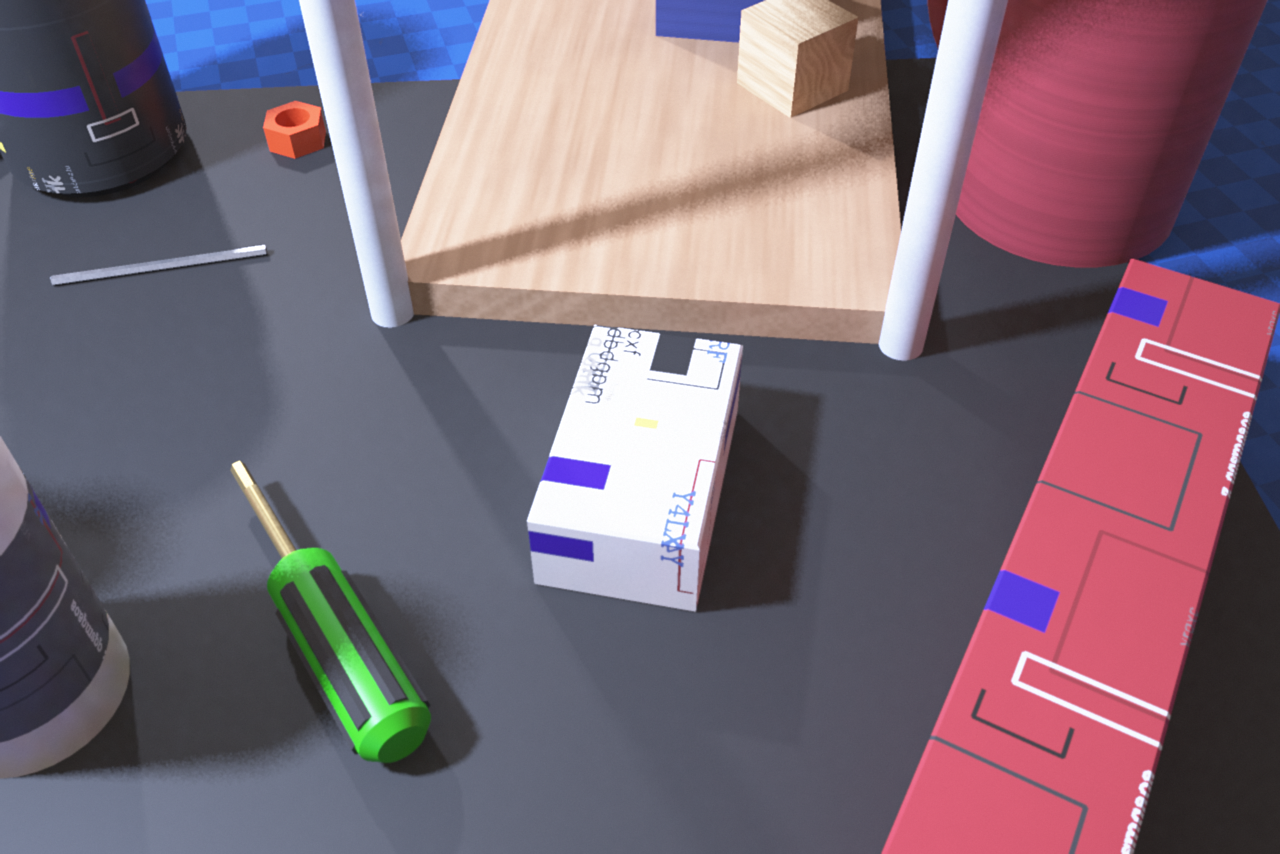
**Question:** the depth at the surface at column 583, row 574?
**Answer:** About 289 mm

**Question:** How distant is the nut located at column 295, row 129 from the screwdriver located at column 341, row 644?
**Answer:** About 225 mm

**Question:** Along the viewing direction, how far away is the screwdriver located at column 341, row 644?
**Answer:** About 265 mm

